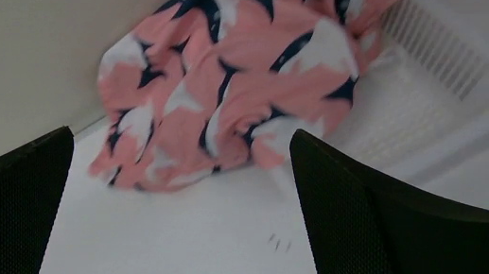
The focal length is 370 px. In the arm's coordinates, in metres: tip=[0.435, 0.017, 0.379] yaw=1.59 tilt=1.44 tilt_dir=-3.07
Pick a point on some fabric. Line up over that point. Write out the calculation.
Fabric: pixel (254, 58)
Going straight down, the gripper lands at: (308, 257)
Error right in the picture ≈ -0.015 m
Error up in the picture ≈ 0.208 m
Picture right, in the arm's axes = (cos(yaw), sin(yaw)) = (cos(1.59), sin(1.59)) = (-0.019, 1.000)
Picture up, in the arm's axes = (-sin(yaw), cos(yaw)) = (-1.000, -0.019)
Move = error right × picture right + error up × picture up = -0.015 × (-0.019, 1.000) + 0.208 × (-1.000, -0.019) = (-0.208, -0.019) m
New position = tip + move = (0.435, 0.017) + (-0.208, -0.019) = (0.227, -0.002) m
Distance to move = √((-0.208)² + (-0.019)²) = 0.209 m
Lined up before the move (within 0.02 m)? 0.209 ≥ 0.02, so no
